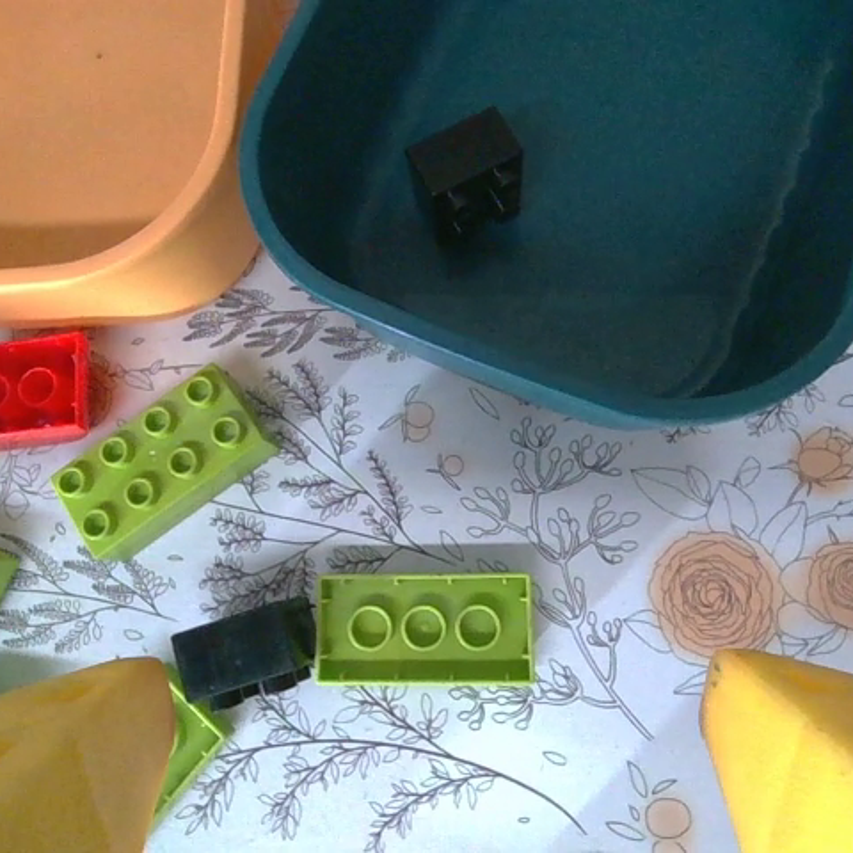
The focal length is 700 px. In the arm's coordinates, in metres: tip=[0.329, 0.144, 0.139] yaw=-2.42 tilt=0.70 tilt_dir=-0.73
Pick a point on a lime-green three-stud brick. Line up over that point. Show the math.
Lime-green three-stud brick: pixel (425, 628)
Spot straight below the gripper: (473, 644)
Error right in the image ≈ -0.014 m
Error up in the image ≈ 0.005 m
Image right, in the arm's axes = (cos(yaw), sin(yaw)) = (cos(-2.42), sin(-2.42)) = (-0.751, -0.661)
Image up, in the arm's axes = (-sin(yaw), cos(yaw)) = (0.661, -0.751)
Move = error right · image right + error up · image up = -0.014 · (-0.751, -0.661) + 0.005 · (0.661, -0.751) = (0.014, 0.005) m
Target = tip + move = (0.329, 0.144) + (0.014, 0.005) = (0.343, 0.149) m
Distance to move = √(0.014² + 0.005²) = 0.015 m
Lined up already (within 0.02 m)? 0.015 < 0.02, so yes
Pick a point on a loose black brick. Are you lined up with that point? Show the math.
Loose black brick: pixel (239, 653)
Spot straight below the gripper: (473, 644)
Error right in the image ≈ -0.063 m
Error up in the image ≈ 0.000 m
Image right, in the arm's axes = (cos(yaw), sin(yaw)) = (cos(-2.42), sin(-2.42)) = (-0.751, -0.661)
Image up, in the arm's axes = (-sin(yaw), cos(yaw)) = (0.661, -0.751)
Move = error right · image right + error up · image up = -0.063 · (-0.751, -0.661) + 0.000 · (0.661, -0.751) = (0.047, 0.042) m
Target = tip + move = (0.329, 0.144) + (0.047, 0.042) = (0.376, 0.186) m
Distance to move = √(0.047² + 0.042²) = 0.063 m
Lined up (within 0.02 m)? 0.063 ≥ 0.02, so no
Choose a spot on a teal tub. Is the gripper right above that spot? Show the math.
Teal tub: pixel (709, 267)
Spot straight below the gripper: (473, 644)
Error right in the image ≈ 0.082 m
Error up in the image ≈ 0.118 m
Image right, in the arm's axes = (cos(yaw), sin(yaw)) = (cos(-2.42), sin(-2.42)) = (-0.751, -0.661)
Image up, in the arm's axes = (-sin(yaw), cos(yaw)) = (0.661, -0.751)
Move = error right · image right + error up · image up = 0.082 · (-0.751, -0.661) + 0.118 · (0.661, -0.751) = (0.016, -0.143) m
Target = tip + move = (0.329, 0.144) + (0.016, -0.143) = (0.345, 0.001) m
Distance to move = √(0.016² + (-0.143)²) = 0.144 m
Lined up (within 0.02 m)? 0.144 ≥ 0.02, so no
